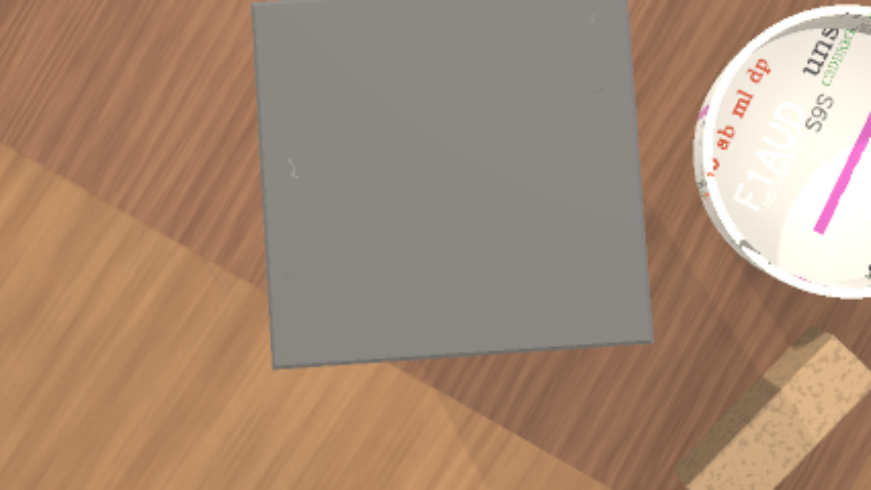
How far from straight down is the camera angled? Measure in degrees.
4 degrees

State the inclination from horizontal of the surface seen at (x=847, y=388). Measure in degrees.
0 degrees

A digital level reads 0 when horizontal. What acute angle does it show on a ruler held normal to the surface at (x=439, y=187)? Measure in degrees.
90 degrees

